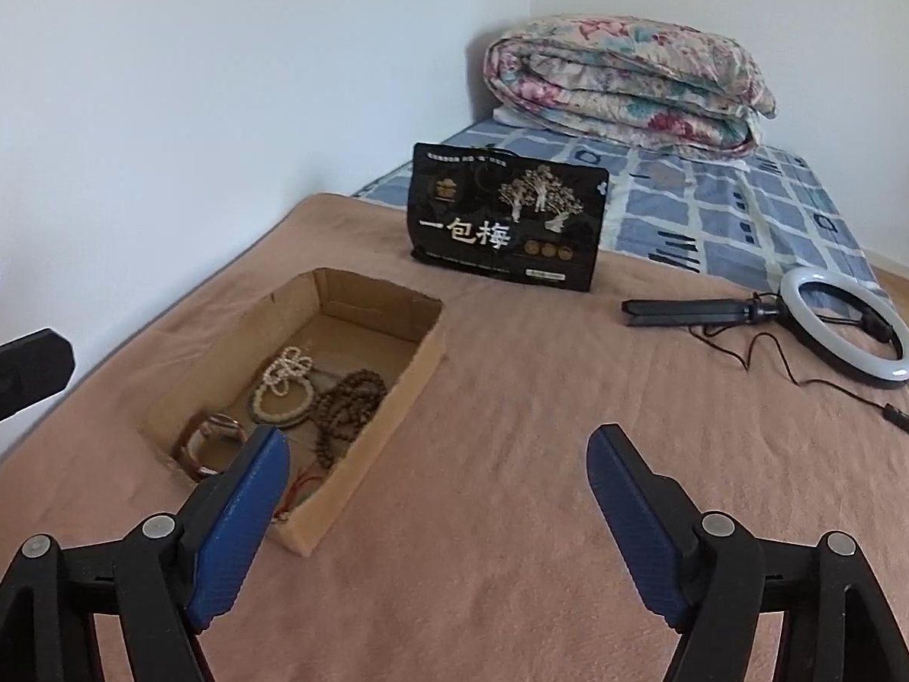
Q: Turn this picture through a full turn: is the pink-strap watch then on the right or left of it? Format: JSON
A: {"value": "left"}
Q: Does the pink-strap watch fall inside the left half of the frame? Format: JSON
A: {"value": "yes"}
